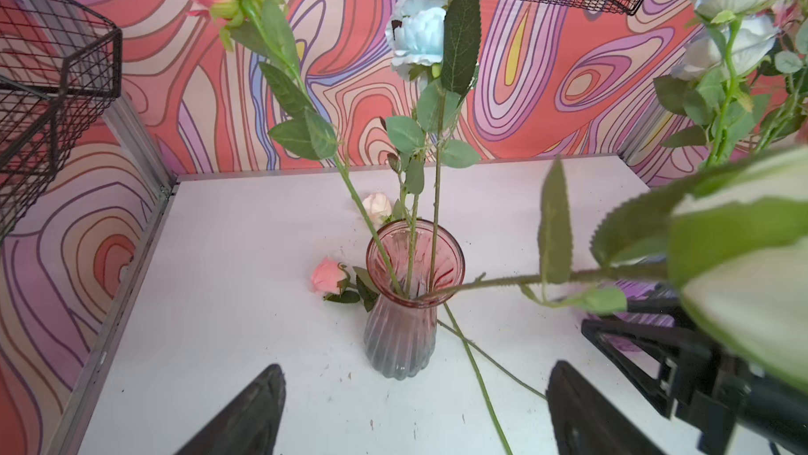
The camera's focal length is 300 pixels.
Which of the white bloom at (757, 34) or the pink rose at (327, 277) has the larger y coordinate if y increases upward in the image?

the white bloom

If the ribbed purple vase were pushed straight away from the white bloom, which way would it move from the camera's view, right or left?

left

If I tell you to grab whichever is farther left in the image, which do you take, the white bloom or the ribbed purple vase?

the ribbed purple vase

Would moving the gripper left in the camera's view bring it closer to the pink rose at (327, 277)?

yes

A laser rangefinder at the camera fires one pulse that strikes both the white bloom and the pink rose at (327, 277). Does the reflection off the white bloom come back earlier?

yes

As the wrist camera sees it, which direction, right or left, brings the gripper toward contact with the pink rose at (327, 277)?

left

